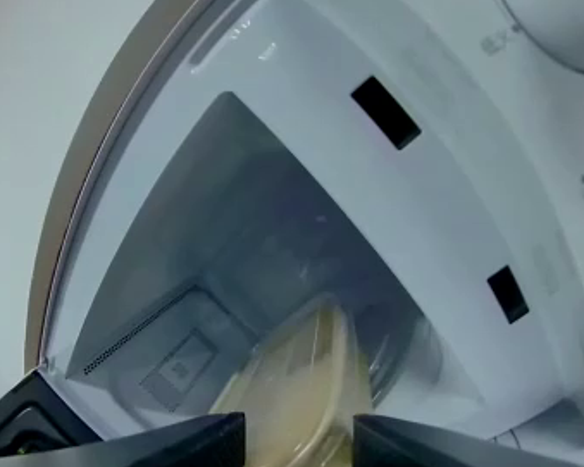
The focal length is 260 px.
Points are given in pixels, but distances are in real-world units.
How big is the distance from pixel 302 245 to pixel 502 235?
31.1cm

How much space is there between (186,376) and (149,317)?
0.096m

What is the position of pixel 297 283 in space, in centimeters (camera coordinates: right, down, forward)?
(0.8, 7.7, 39.8)

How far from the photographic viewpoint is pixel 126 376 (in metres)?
0.230

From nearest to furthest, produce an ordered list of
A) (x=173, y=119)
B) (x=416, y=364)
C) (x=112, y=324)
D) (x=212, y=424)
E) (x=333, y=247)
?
(x=212, y=424), (x=173, y=119), (x=416, y=364), (x=112, y=324), (x=333, y=247)

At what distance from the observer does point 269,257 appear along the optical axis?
1.310 ft

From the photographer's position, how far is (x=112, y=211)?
0.366 ft

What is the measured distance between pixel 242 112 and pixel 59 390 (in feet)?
0.929

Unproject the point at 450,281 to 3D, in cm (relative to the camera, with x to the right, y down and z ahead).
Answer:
(5.7, 1.5, 8.5)

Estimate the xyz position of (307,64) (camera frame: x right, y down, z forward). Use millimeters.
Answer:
(5, -55, 81)

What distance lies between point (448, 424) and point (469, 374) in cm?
3.7

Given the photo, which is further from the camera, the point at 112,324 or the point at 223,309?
the point at 223,309

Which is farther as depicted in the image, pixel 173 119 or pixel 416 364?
pixel 416 364

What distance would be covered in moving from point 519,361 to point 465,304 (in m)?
0.043

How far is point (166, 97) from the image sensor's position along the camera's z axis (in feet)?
0.308

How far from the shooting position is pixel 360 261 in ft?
1.191

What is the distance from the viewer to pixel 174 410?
25.2 cm

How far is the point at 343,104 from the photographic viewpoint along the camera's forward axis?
0.082 m

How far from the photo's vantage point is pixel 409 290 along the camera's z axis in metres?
0.090

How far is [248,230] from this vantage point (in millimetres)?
394

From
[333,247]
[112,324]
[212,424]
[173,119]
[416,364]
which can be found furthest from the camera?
[333,247]

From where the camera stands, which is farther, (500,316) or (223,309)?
(223,309)
